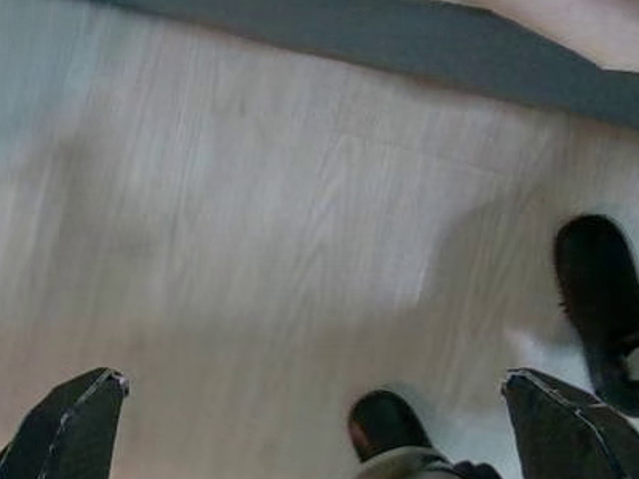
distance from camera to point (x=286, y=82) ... 25.7 inches
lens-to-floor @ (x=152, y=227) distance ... 25.5 inches
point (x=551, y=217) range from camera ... 25.2 inches
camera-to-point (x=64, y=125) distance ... 25.9 inches
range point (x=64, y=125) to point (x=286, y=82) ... 9.1 inches
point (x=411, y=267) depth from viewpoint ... 25.1 inches
